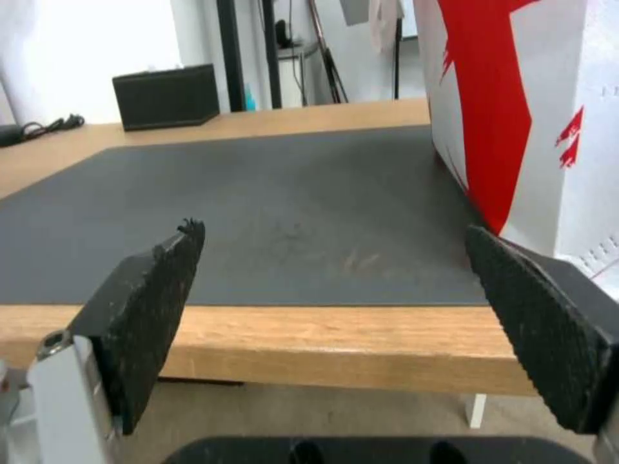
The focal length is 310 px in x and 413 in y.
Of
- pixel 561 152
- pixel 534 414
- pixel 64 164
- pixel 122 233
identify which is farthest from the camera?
pixel 534 414

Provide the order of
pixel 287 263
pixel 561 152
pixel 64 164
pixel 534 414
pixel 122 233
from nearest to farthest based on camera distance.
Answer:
1. pixel 561 152
2. pixel 287 263
3. pixel 122 233
4. pixel 64 164
5. pixel 534 414

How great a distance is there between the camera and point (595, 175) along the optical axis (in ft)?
0.581

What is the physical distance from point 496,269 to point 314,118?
0.612 m

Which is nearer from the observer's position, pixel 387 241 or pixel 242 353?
pixel 242 353

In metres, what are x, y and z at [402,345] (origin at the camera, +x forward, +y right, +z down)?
(0.198, 0.057, 0.054)

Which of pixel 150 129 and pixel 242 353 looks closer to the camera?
pixel 242 353

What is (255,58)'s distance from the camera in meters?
1.438

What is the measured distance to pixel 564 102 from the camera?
0.563ft

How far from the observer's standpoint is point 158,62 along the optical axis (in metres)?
0.829

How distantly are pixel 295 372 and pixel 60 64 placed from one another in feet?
3.391

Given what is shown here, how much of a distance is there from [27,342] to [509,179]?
0.350m

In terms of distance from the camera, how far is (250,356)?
0.689 feet

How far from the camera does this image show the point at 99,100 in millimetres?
881

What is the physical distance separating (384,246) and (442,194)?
107 millimetres

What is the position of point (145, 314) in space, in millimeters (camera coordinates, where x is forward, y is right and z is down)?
(87, -46, 18)

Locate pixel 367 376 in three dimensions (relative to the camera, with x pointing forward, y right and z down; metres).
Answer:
(0.204, 0.036, 0.071)

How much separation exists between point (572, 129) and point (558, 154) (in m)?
0.012

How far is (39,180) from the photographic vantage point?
19.79 inches

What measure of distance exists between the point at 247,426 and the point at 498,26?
1.087 m

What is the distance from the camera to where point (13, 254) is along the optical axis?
31.8 cm

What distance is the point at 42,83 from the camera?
887mm

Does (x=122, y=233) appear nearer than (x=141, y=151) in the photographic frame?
Yes
